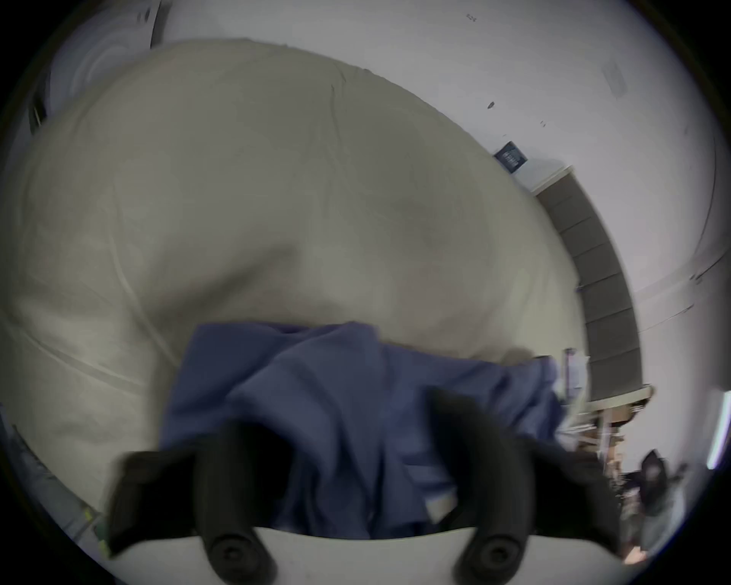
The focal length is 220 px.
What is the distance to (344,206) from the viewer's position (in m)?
0.187

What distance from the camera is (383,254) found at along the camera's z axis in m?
0.192

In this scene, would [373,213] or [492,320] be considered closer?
[373,213]

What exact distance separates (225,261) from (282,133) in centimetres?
16.1

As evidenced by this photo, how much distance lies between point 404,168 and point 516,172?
1.158 m

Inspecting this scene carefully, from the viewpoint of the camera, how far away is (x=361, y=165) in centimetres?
21.9

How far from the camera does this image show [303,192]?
0.170 m

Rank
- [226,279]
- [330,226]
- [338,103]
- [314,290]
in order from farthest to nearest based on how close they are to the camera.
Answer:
[338,103], [330,226], [314,290], [226,279]

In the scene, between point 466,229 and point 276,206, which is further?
point 466,229

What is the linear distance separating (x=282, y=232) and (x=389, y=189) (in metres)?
0.140

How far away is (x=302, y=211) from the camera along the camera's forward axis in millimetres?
164

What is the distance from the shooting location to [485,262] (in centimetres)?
29.1

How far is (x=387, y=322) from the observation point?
172 mm

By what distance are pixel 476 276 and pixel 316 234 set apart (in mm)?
214

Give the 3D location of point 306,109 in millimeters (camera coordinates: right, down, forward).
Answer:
(-79, -248, 215)

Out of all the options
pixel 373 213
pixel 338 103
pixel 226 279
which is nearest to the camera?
pixel 226 279

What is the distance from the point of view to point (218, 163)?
0.449 ft

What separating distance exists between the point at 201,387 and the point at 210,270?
0.074 meters

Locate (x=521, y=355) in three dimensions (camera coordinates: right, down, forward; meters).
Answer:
(0.254, 0.101, 0.284)

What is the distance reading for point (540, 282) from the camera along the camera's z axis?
441mm

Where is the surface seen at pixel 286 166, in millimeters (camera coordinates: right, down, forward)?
(-74, -117, 170)

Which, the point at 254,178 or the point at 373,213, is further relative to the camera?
the point at 373,213

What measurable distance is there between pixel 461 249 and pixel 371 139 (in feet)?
0.641
